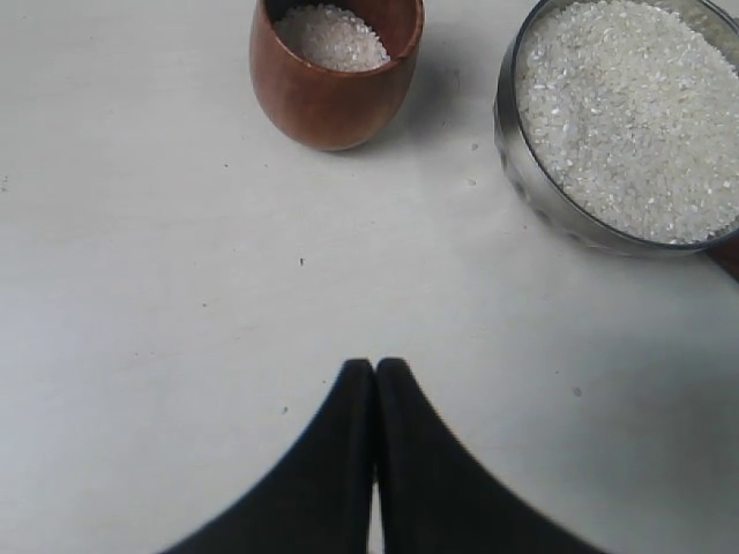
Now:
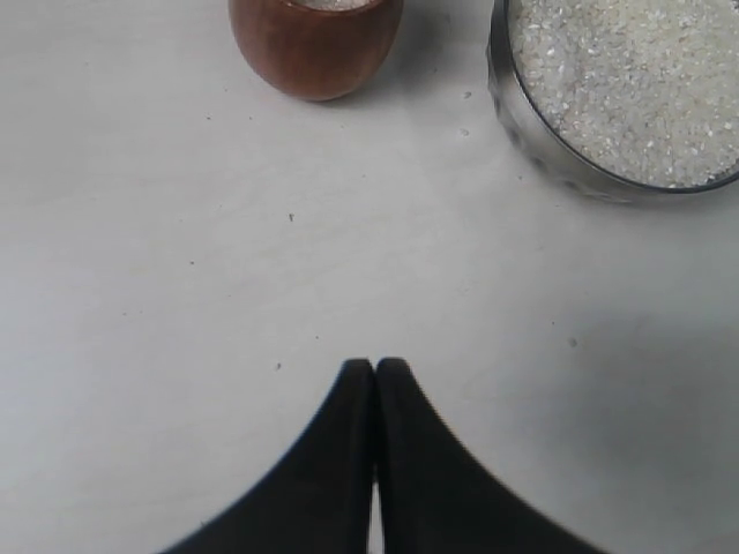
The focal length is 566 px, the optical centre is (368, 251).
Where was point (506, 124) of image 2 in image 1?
[512, 177]
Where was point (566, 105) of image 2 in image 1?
[570, 162]
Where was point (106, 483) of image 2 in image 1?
[112, 524]
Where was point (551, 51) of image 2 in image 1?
[555, 110]
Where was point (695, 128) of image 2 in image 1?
[695, 186]
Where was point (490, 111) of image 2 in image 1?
[496, 163]
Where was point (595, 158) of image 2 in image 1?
[598, 213]
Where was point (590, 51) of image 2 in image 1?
[593, 110]
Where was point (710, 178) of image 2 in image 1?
[710, 234]
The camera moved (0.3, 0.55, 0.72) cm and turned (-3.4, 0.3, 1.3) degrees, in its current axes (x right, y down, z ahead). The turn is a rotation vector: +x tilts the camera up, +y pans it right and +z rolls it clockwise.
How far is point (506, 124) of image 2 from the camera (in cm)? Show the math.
Match in image 1: (512, 177)
Lens distortion: small
Corrected for the turn = (512, 177) rotated by (3.4, -0.3, -1.3) degrees = (508, 139)
Shift in y = 139 - 124 = 15 px
Pixels from centre = 139 - 251 = -112 px
Depth = (focal length × move down - pixels from centre × move ahead) / shift = (566 × 0.55 - (-112) × 0.72) / 15 = (311.3 - (-80.64)) / 15 = 391.94 / 15 = 26.1 cm
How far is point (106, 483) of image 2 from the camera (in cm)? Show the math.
Match in image 1: (112, 524)
Lens distortion: small
Corrected for the turn = (112, 524) rotated by (3.4, -0.3, -1.3) degrees = (121, 490)
Shift in x = 121 - 106 = 15 px
Pixels from centre = 121 - 368 = -247 px
Depth = (focal length × move right - pixels from centre × move ahead) / shift = (566 × 0.3 - (-247) × 0.72) / 15 = (169.8 - (-177.84)) / 15 = 347.64 / 15 = 23.2 cm
